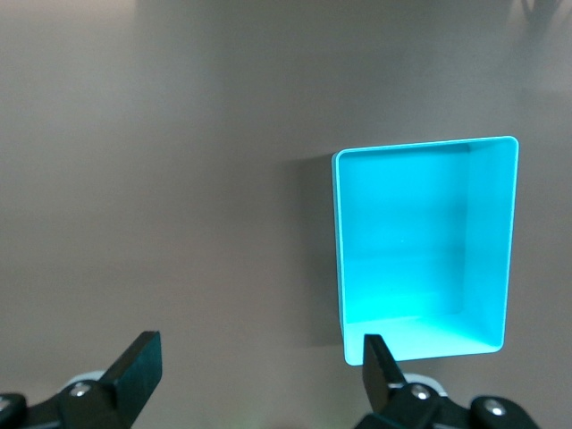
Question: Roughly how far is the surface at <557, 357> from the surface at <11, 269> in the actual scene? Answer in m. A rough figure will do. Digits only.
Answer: 0.90

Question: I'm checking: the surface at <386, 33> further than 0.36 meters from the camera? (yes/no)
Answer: Yes.

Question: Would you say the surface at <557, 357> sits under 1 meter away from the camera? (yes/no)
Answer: Yes.

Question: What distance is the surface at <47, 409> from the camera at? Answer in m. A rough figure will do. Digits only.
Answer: 0.10

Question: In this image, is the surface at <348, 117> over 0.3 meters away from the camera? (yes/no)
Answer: Yes.

